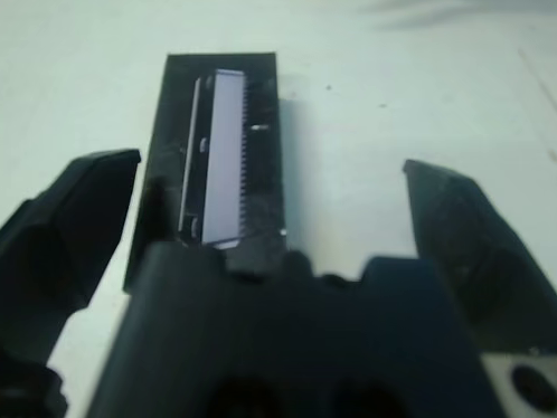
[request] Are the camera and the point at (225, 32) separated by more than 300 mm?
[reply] Nope.
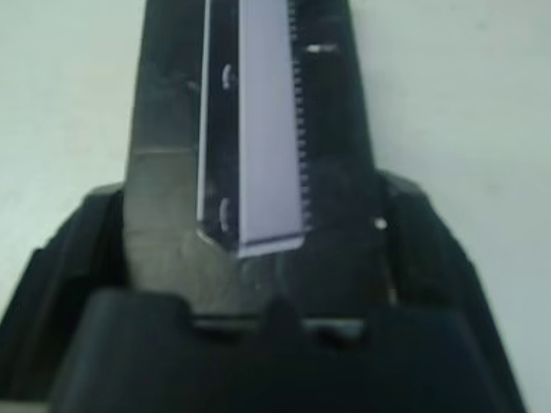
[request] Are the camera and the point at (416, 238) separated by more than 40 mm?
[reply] Yep.
